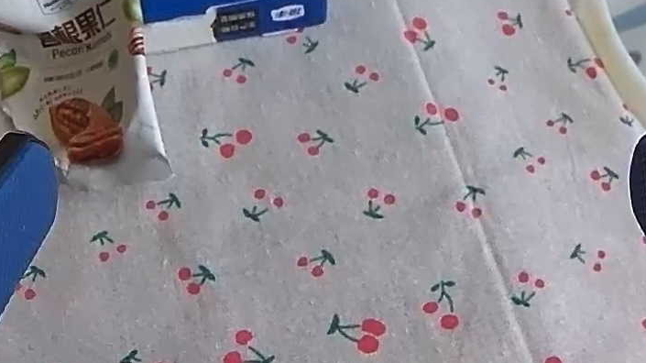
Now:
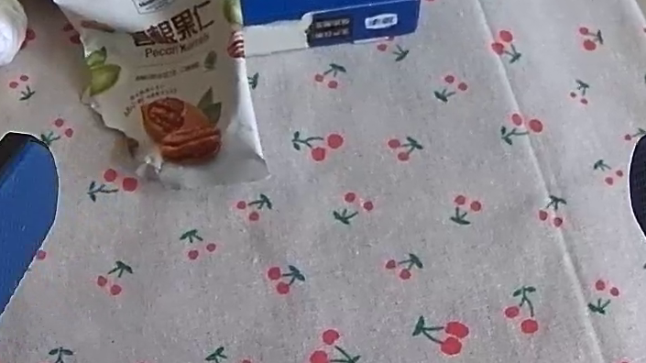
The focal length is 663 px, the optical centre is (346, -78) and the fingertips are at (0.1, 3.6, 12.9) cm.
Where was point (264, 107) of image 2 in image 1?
[172, 105]
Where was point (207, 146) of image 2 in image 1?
[111, 146]
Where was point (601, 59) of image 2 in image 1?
[521, 44]
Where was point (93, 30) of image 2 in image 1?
[2, 33]
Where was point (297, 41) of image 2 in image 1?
[204, 36]
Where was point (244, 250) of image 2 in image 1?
[154, 252]
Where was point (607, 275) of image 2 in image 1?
[531, 267]
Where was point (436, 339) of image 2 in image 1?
[352, 338]
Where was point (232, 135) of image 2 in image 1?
[134, 134]
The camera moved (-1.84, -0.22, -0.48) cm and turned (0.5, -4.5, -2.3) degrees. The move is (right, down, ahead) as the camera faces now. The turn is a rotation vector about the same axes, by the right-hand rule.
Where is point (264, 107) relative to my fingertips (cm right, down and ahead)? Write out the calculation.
In image 1: (172, 105)
Lens distortion: too large to triangulate
Depth ≈ 24.6 cm
Right of the camera ≈ -3.1 cm
Down from the camera ≈ 7.1 cm
From the fingertips = (right, down, depth) − fingertips = (-3.1, 7.1, 24.6) − (0.1, 3.6, 12.9) = (-3.2, 3.5, 11.7) cm
Would closing now pinch that exact spot? no
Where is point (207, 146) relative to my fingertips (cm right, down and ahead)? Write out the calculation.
In image 1: (111, 146)
Lens distortion: too large to triangulate
Depth ≈ 21.2 cm
Right of the camera ≈ -4.7 cm
Down from the camera ≈ 7.6 cm
From the fingertips = (right, down, depth) − fingertips = (-4.7, 7.6, 21.2) − (0.1, 3.6, 12.9) = (-4.8, 4.0, 8.3) cm
Would closing now pinch that exact spot? no
